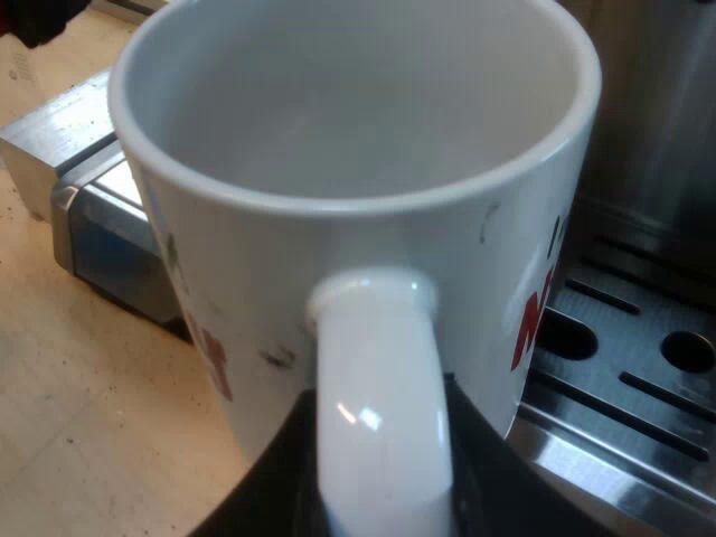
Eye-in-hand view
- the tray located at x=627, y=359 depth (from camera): 10 in.
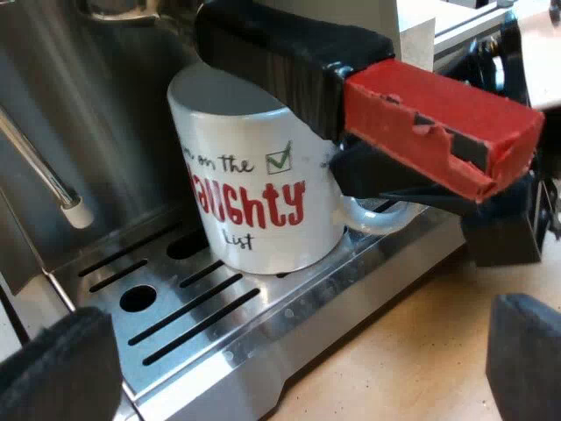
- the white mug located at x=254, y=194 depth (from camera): 10 in.
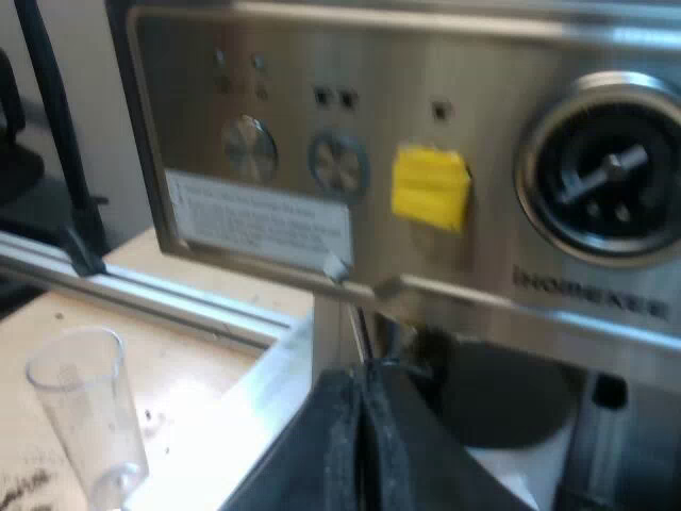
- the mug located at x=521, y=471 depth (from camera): 11 in.
